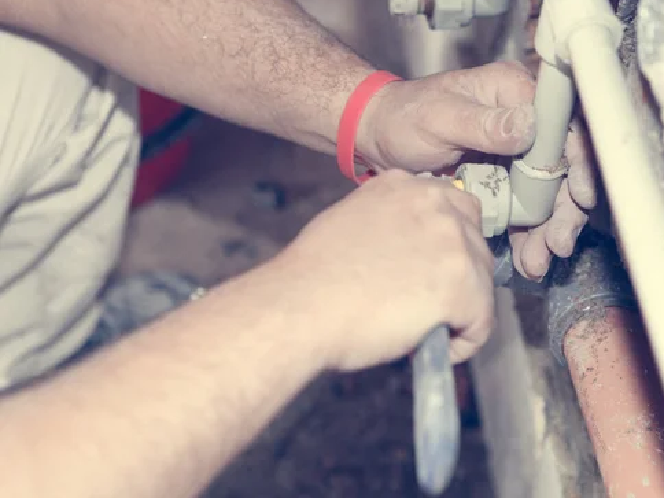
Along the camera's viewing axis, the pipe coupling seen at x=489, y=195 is 80.3 centimetres out.
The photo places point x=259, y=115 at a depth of 100.8 centimetres.
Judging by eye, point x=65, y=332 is 120.1 centimetres from the camera.
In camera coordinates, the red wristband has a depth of 91.5 centimetres.
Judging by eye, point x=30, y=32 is 102.0 centimetres from the camera.
